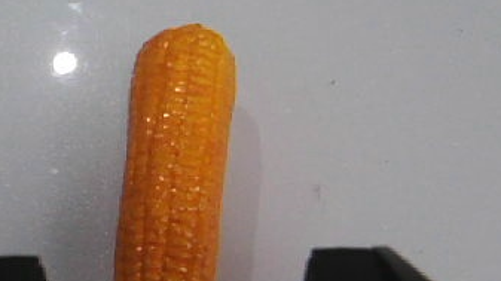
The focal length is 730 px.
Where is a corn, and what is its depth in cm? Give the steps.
Position in the image: (185, 69)
Edges: (124, 188), (220, 197)
Size in the image = sqrt((220 - 124)^2 + (197 - 188)^2) = 96 px
Physical size: about 3.7 cm
Depth = focal length * physical size / size in the image = 730 * 3.7 / 96 = 28.1 cm
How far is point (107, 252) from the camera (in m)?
0.310
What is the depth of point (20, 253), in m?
0.308
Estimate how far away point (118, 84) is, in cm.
34.7
